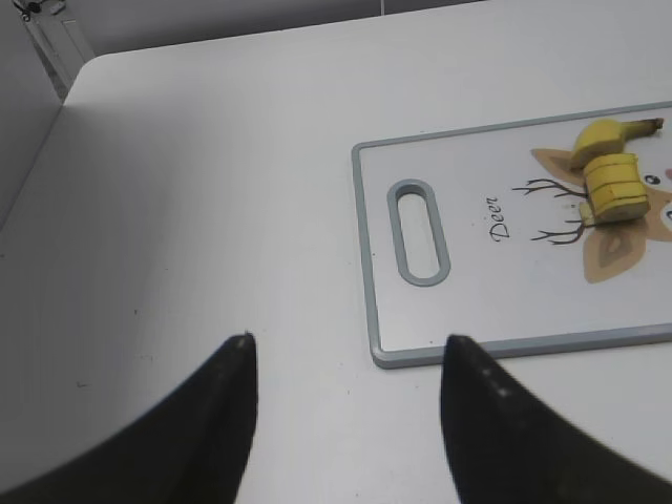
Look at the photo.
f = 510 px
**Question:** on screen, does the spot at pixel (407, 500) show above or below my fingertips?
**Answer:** Below.

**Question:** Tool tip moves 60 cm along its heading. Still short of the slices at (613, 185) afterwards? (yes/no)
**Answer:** No.

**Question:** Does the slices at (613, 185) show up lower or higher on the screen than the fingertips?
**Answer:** Higher.

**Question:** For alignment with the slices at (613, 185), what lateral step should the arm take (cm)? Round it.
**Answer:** 20 cm to the right.

